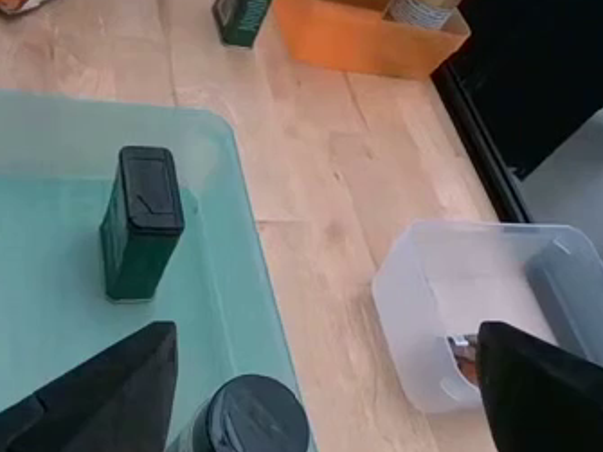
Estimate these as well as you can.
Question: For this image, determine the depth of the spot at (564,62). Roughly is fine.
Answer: Around 1.70 m.

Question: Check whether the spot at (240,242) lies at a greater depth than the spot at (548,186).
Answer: No

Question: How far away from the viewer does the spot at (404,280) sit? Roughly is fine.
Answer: 0.41 m, roughly.

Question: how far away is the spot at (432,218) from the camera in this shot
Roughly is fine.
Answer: I'd estimate 0.52 m.

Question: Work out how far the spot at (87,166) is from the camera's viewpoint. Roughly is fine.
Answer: That's 0.39 m.

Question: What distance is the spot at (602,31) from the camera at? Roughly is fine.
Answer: I'd say 1.63 m.

